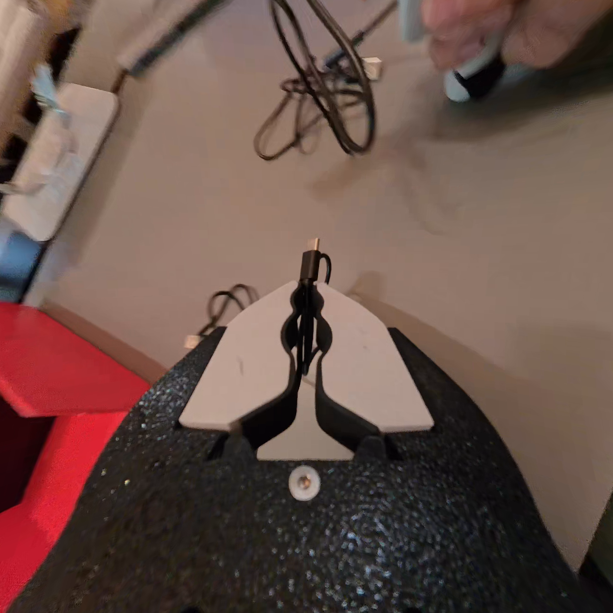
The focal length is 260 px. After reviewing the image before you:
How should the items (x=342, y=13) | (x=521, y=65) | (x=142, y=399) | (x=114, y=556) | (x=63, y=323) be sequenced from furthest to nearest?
1. (x=63, y=323)
2. (x=342, y=13)
3. (x=521, y=65)
4. (x=142, y=399)
5. (x=114, y=556)

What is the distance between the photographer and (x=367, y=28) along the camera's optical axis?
22.1 cm

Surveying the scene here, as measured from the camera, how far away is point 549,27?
134mm

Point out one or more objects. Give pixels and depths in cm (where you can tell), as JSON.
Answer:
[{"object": "black usb-c cable", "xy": [309, 266]}, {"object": "grey table", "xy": [198, 215], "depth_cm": 26.5}]

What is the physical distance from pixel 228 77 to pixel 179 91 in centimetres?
7.2

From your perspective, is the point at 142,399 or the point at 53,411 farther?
the point at 53,411

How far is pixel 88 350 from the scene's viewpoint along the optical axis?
26.8 cm

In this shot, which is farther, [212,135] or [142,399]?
[212,135]

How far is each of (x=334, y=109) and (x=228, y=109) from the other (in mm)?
146

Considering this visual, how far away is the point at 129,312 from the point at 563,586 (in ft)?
1.091

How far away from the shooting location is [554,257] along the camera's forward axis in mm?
155

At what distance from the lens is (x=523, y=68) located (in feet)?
0.584

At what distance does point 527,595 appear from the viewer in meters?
0.037

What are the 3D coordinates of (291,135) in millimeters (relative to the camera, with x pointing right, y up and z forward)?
(-14, 159, 240)

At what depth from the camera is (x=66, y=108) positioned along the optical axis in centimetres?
38.9

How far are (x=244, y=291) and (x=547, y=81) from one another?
10.35 inches

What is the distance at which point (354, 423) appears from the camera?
2.59 inches

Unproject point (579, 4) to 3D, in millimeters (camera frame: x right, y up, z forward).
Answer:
(125, 138, 118)
